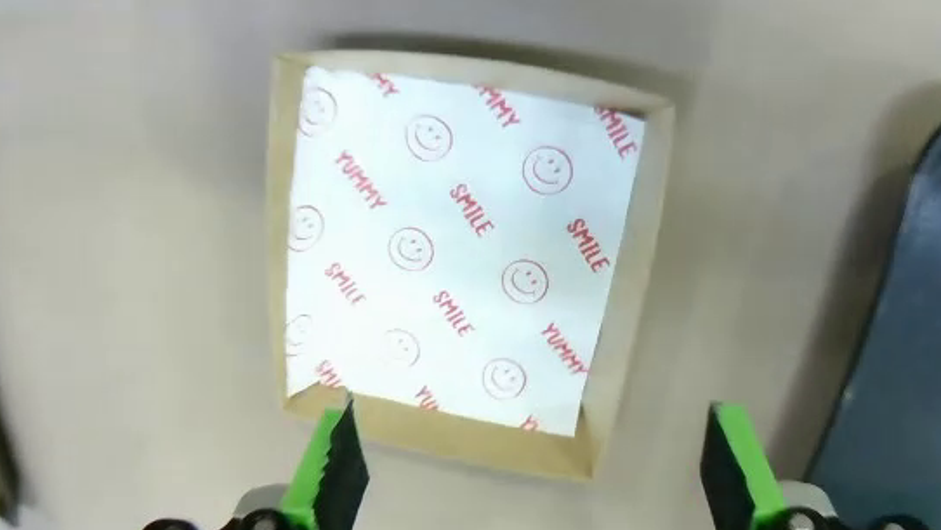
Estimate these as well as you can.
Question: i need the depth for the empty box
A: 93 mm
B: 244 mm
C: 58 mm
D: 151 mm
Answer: B

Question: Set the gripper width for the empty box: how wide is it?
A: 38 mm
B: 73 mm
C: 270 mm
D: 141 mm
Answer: D

